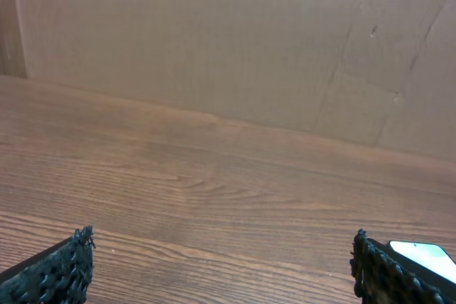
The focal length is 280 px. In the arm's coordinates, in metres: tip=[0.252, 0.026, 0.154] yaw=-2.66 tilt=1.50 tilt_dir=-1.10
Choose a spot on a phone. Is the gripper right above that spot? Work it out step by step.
Phone: at (428, 254)
Where the gripper would land: below the picture
Offset right in the picture ≈ 0.284 m
Offset up in the picture ≈ 0.163 m
Picture right, in the arm's axes = (cos(yaw), sin(yaw)) = (cos(-2.66), sin(-2.66)) = (-0.886, -0.463)
Picture up, in the arm's axes = (-sin(yaw), cos(yaw)) = (0.463, -0.886)
Move = offset right * picture right + offset up * picture up = 0.284 * (-0.886, -0.463) + 0.163 * (0.463, -0.886) = (-0.176, -0.276) m
Target = tip + move = (0.252, 0.026) + (-0.176, -0.276) = (0.076, -0.250) m
Length of the move = sqrt((-0.176)^2 + (-0.276)^2) = 0.327 m
Lined up (within 0.02 m)? 0.327 >= 0.02, so no
